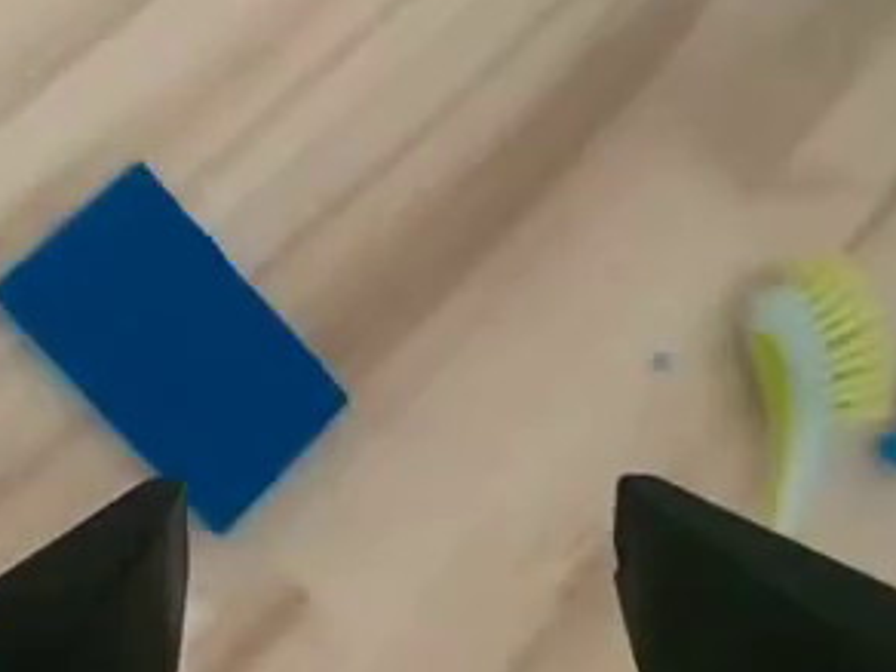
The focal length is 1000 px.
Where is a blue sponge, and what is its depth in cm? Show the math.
Location: (130, 299)
Endpoints: (62, 224), (283, 472)
Apparent size = sqrt((283 - 62)**2 + (472 - 224)**2) = 332 px
Physical size ~ 10.4 cm
Depth = focal length * physical size / apparent size = 1000 * 10.4 / 332 = 31.3 cm
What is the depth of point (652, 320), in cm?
38.9
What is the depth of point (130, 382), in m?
0.308
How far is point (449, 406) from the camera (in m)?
0.356
